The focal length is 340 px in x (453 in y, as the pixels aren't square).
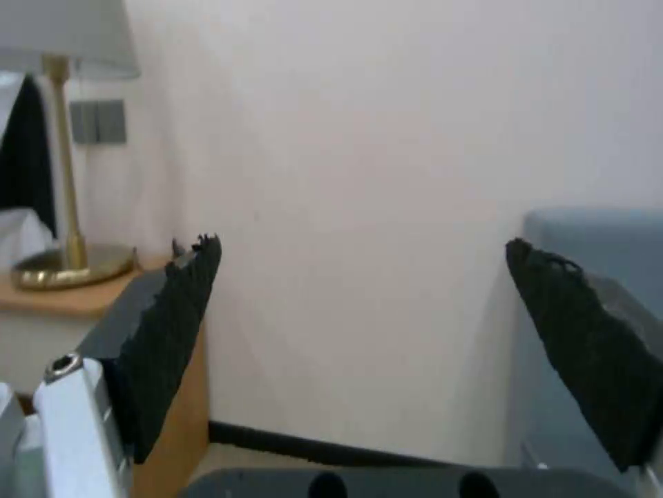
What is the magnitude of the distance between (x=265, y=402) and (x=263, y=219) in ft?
1.292

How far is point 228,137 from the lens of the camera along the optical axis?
0.886m

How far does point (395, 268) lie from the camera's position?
0.835 metres

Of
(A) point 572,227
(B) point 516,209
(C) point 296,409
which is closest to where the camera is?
(A) point 572,227

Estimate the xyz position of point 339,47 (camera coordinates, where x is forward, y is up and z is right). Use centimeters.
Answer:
(79.4, 35.9, 1.9)

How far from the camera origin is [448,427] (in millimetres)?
857

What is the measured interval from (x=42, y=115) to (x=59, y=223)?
239 millimetres

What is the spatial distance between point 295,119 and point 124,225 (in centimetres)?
57.6

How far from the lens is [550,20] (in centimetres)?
69.0

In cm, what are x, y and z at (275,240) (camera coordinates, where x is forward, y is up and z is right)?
(89.4, 1.8, -14.8)

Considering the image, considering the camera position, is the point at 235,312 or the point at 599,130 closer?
the point at 599,130

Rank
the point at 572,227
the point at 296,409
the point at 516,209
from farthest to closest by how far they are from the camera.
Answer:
the point at 296,409, the point at 516,209, the point at 572,227

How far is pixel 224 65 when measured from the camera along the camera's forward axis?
86.2 cm

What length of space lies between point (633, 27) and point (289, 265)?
2.718 feet

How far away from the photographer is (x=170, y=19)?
87.6cm

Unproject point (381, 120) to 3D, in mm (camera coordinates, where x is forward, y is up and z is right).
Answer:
(796, 229, 119)

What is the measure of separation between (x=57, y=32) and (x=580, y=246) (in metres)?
1.013

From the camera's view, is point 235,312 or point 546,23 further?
point 235,312

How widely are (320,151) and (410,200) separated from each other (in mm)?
238

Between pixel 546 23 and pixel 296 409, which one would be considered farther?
pixel 296 409

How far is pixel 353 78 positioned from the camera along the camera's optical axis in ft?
2.615

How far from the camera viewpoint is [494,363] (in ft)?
2.665

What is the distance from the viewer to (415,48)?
0.757m
